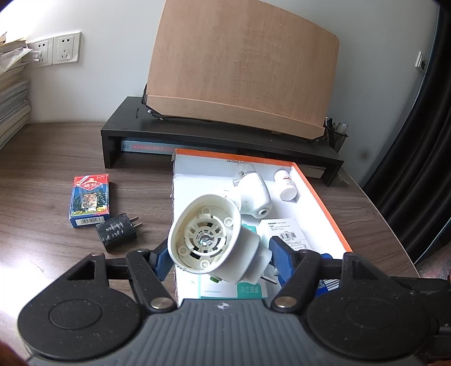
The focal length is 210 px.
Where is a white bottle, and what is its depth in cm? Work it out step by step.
Position in the image: (285, 187)
Endpoints: (276, 189), (292, 181)
Size in the image = √((292 − 276)² + (189 − 181)²) = 18 px
Actual size ≈ 3.2 cm
Depth = focal length × actual size ÷ size in the image = 210 × 3.2 ÷ 18 = 37.3 cm
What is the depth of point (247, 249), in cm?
12.5
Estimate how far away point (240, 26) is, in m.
0.306
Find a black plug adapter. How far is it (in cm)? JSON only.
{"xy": [118, 230], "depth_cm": 22.5}
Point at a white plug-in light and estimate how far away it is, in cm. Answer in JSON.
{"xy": [209, 240], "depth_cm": 12.6}
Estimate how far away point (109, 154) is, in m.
0.316
